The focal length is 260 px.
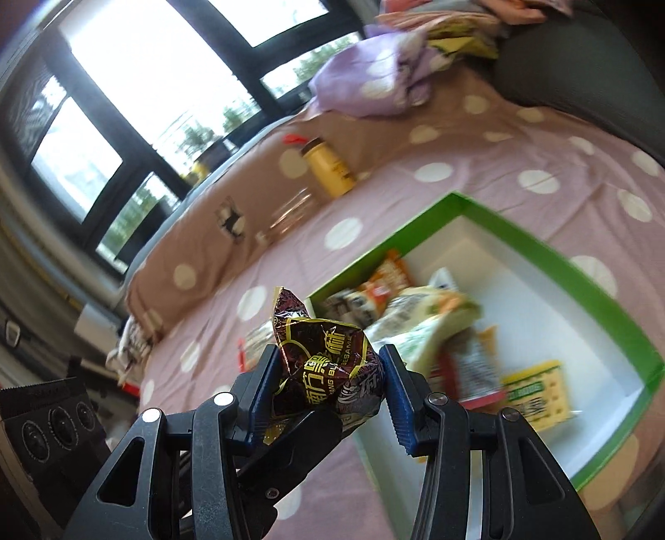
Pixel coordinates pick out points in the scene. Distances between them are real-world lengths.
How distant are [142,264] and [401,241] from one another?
662mm

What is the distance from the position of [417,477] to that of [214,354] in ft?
1.249

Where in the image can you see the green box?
(552, 258)

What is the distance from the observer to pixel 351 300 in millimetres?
240

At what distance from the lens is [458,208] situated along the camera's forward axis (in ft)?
0.803

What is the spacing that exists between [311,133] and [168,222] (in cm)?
45.2

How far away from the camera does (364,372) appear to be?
0.087 meters

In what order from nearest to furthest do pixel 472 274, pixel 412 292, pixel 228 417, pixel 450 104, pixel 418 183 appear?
pixel 228 417
pixel 412 292
pixel 472 274
pixel 418 183
pixel 450 104

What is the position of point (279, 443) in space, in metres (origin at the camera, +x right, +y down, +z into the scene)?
(-0.017, 0.053, 0.074)

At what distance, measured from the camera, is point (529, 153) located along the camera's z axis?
0.296 metres

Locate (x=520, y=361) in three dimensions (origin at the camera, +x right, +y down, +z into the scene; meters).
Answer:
(0.162, 0.065, 0.167)

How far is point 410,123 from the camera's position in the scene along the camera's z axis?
0.479m

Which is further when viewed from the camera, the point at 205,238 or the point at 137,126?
the point at 137,126

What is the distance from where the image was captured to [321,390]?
0.085 m

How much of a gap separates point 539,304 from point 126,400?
1.808m

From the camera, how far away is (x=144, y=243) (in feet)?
3.595

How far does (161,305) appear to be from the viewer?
60.0 centimetres

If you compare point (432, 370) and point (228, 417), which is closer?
point (228, 417)
